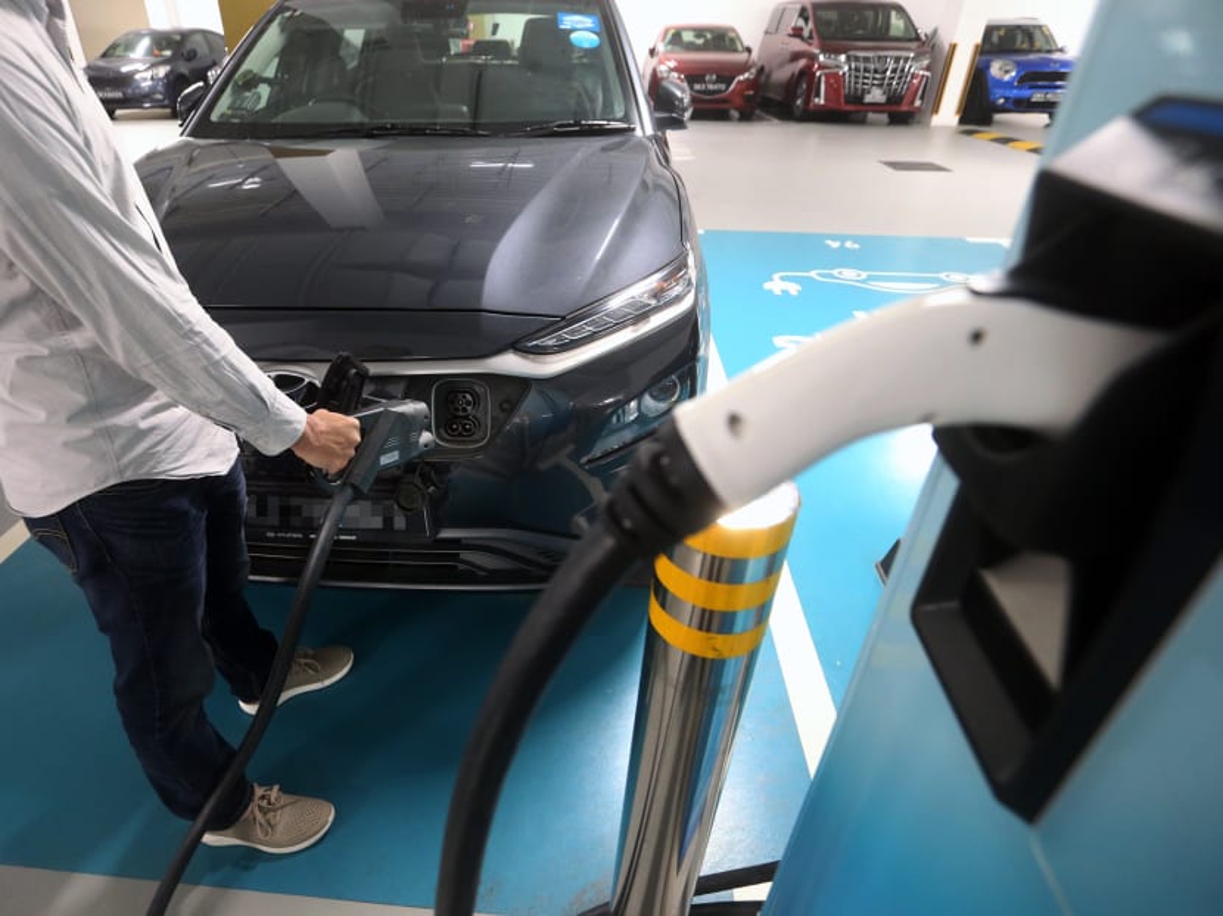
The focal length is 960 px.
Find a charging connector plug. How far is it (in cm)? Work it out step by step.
Position in the image: (388, 441)
Edges: (332, 486), (425, 405)
Size in pixels = sqrt((425 - 332)**2 + (486 - 405)**2) = 123 px
Real size ~ 24.2 cm
Depth = focal length * real size / size in pixels = 960 * 24.2 / 123 = 188.9 cm
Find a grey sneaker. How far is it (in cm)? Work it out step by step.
Position in the image: (277, 822)
Edges: (201, 837), (335, 812)
Size in pixels = sqrt((335 - 201)**2 + (837 - 812)**2) = 136 px
Real size ~ 30.6 cm
Depth = focal length * real size / size in pixels = 960 * 30.6 / 136 = 216.0 cm
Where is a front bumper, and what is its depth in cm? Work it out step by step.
Position in the image: (478, 482)
Edges: (252, 570), (703, 376)
Size in pixels = sqrt((703 - 252)**2 + (570 - 376)**2) = 491 px
Real size ~ 115.1 cm
Depth = focal length * real size / size in pixels = 960 * 115.1 / 491 = 225.0 cm
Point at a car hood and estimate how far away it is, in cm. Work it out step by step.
Position in the image: (411, 236)
Edges: (173, 245), (681, 227)
Size in pixels = sqrt((681 - 173)**2 + (245 - 227)**2) = 508 px
Real size ~ 130.1 cm
Depth = focal length * real size / size in pixels = 960 * 130.1 / 508 = 245.9 cm
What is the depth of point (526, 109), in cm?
320.8
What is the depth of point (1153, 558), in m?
0.768
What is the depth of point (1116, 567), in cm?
78.5
